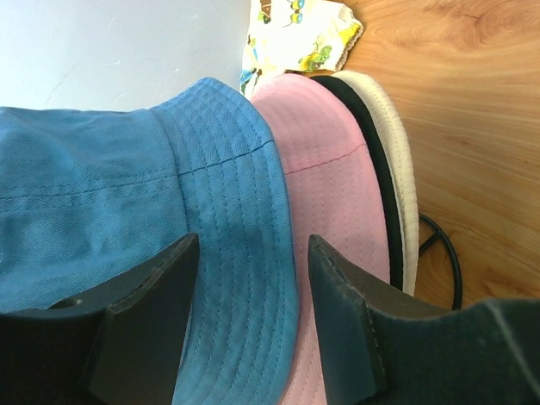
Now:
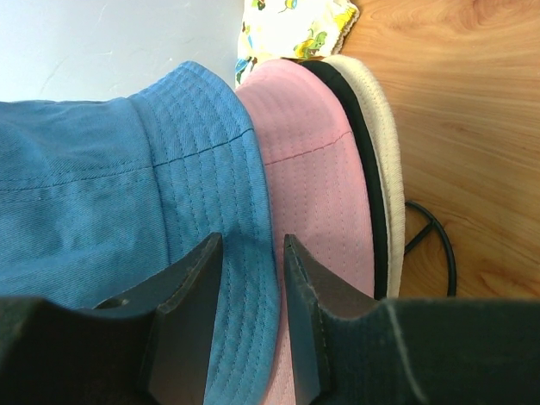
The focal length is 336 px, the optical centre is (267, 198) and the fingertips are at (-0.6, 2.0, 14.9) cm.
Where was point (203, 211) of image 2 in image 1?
[226, 218]
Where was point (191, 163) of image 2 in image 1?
[214, 172]
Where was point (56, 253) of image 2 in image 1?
[85, 257]
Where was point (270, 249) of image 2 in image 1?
[290, 255]
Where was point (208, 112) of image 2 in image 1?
[230, 125]
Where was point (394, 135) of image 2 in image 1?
[406, 148]
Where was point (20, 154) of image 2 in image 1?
[52, 162]
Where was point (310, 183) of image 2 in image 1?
[327, 192]
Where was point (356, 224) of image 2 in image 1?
[372, 232]
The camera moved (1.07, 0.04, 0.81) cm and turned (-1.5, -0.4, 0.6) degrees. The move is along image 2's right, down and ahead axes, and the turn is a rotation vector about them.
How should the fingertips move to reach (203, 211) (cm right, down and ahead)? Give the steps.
In image 1: (226, 218)
Lens distortion: small
Corrected for the turn = (226, 218) rotated by (1.5, 0.4, -0.6) degrees = (229, 210)
Shift in x = 229 - 203 = 26 px
Pixels from centre = 229 - 267 = -38 px
Depth = (focal length * move right - pixels from centre * move ahead) / shift = (336 * 1.07 - (-38) * 0.81) / 26 = (359.52 - (-30.78)) / 26 = 390.3 / 26 = 15.0 cm
Right of the camera = (x - centre x) * depth / focal length = (203 - 267) * 15.0 / 336 = -2.9 cm
Down from the camera = (y - centre y) * depth / focal length = (211 - 198) * 15.0 / 336 = 0.6 cm
From the fingertips = (right, down, depth) - fingertips = (-2.9, 0.6, 15.0) - (-0.6, 2.0, 14.9) = (-2.3, -1.4, 0.1) cm
If I closed now, would that point be between the fingertips? maybe
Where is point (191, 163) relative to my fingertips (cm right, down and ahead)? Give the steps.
In image 1: (214, 172)
Lens distortion: small
Corrected for the turn = (214, 172) rotated by (1.5, 0.4, -0.6) degrees = (216, 164)
Shift in x = 216 - 191 = 25 px
Pixels from centre = 216 - 267 = -51 px
Depth = (focal length * move right - pixels from centre * move ahead) / shift = (336 * 1.07 - (-51) * 0.81) / 25 = (359.52 - (-41.31)) / 25 = 400.83 / 25 = 16.0 cm
Right of the camera = (x - centre x) * depth / focal length = (191 - 267) * 16.0 / 336 = -3.6 cm
Down from the camera = (y - centre y) * depth / focal length = (163 - 198) * 16.0 / 336 = -1.7 cm
From the fingertips = (right, down, depth) - fingertips = (-3.6, -1.7, 16.0) - (-0.6, 2.0, 14.9) = (-3.0, -3.7, 1.1) cm
If I closed now, would that point be between the fingertips? no
